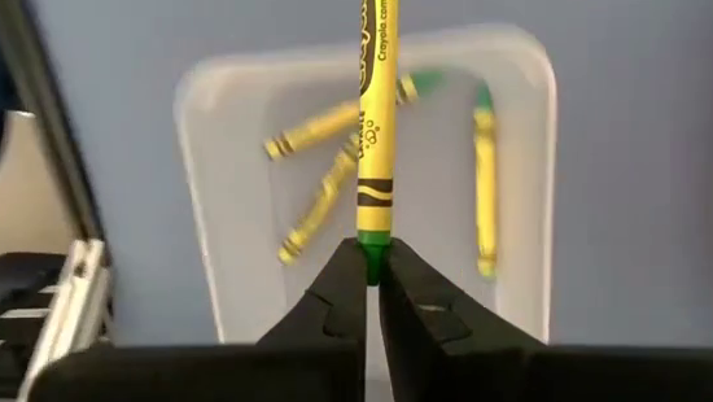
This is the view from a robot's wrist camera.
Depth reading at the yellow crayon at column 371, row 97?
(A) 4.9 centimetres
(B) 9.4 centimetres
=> (B) 9.4 centimetres
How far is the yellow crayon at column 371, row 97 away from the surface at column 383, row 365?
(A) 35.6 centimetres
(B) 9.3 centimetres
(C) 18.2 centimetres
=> (C) 18.2 centimetres
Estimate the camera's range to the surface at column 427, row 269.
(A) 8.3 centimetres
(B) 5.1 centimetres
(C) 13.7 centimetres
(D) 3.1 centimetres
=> (A) 8.3 centimetres
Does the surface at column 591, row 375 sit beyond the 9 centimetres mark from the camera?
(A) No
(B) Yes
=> (A) No
